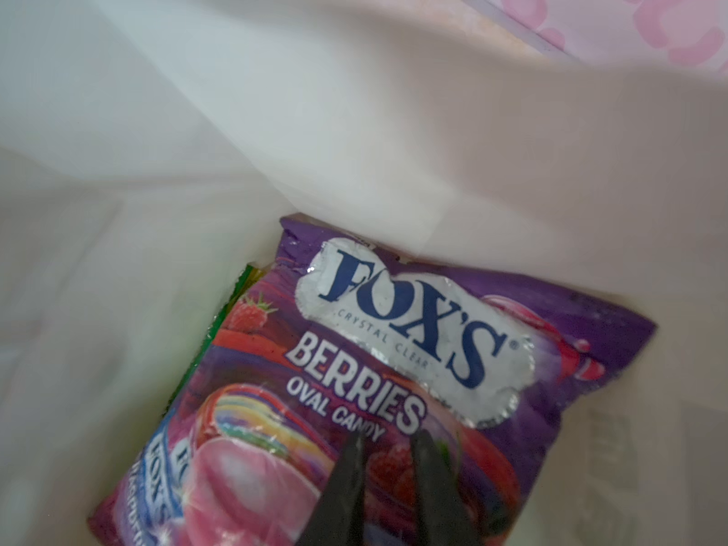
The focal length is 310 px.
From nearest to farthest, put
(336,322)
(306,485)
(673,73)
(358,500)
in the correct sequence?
1. (358,500)
2. (306,485)
3. (336,322)
4. (673,73)

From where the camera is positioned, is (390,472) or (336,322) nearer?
(390,472)

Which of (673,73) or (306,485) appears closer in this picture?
(306,485)

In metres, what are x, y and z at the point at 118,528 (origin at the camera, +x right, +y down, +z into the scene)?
(-0.084, 0.082, 0.111)

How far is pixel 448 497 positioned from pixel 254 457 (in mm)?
65

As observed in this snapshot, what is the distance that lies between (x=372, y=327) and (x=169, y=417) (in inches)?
3.21

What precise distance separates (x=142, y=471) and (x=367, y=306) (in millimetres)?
97

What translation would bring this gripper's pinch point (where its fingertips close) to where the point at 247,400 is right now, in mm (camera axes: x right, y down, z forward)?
(-48, -10, 15)

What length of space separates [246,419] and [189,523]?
31 millimetres

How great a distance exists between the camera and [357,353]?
0.12 m

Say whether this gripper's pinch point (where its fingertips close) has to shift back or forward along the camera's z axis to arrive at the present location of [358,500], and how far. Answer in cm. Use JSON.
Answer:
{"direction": "back", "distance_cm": 1.9}

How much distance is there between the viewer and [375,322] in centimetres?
12.2

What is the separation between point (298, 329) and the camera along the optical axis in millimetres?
123

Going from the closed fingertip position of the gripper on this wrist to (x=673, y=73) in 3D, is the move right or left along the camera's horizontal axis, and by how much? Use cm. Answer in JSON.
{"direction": "right", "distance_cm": 29.8}

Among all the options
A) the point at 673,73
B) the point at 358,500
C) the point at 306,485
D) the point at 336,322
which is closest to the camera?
the point at 358,500

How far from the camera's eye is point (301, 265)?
140mm

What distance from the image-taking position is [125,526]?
0.361ft

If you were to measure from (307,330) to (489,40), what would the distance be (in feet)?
1.18

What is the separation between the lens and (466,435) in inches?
4.21

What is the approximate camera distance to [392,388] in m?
0.11

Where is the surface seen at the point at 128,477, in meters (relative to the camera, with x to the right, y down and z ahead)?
(-0.087, 0.071, 0.120)

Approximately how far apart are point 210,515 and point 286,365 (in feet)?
0.15

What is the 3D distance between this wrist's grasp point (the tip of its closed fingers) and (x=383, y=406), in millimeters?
16

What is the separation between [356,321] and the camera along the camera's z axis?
0.12m

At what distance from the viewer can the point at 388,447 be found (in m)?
0.10

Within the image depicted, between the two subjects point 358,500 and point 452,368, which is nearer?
point 358,500

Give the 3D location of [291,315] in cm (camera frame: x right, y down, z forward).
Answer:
(-2.9, 1.6, 12.7)
